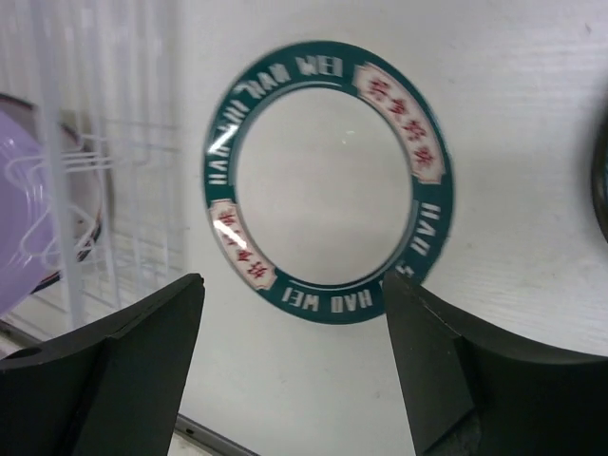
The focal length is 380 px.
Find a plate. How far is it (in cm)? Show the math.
Location: (26, 227)
Edge pixels: (26, 132), (26, 295)
Size in pixels = 295 - 132 = 163 px
Real size ≈ 12.9 cm
Depth = focal length · real size / size in pixels = 380 · 12.9 / 163 = 30.1 cm
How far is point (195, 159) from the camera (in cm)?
30.3
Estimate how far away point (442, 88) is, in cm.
20.2
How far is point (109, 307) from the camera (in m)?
0.426
